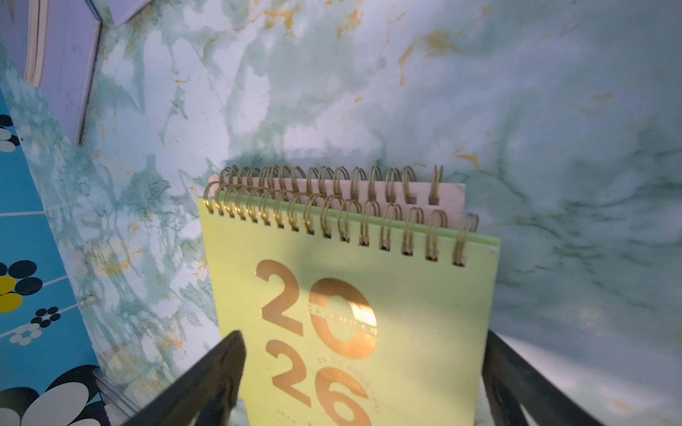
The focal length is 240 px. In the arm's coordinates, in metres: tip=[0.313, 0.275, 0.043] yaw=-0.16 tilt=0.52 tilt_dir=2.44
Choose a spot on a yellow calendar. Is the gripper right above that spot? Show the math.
Yellow calendar: pixel (353, 290)
Going straight down, the gripper lands at: (364, 330)
Error right in the picture ≈ -0.004 m
Error up in the picture ≈ 0.018 m
Picture right, in the arm's axes = (cos(yaw), sin(yaw)) = (cos(-0.16), sin(-0.16)) = (0.987, -0.159)
Picture up, in the arm's axes = (-sin(yaw), cos(yaw)) = (0.159, 0.987)
Move = error right · picture right + error up · picture up = -0.004 · (0.987, -0.159) + 0.018 · (0.159, 0.987) = (-0.001, 0.018) m
New position = tip + move = (0.313, 0.275) + (-0.001, 0.018) = (0.312, 0.293) m
Length of the move = √((-0.001)² + 0.018²) = 0.018 m
Lined up (within 0.02 m)? 0.018 < 0.02, so yes
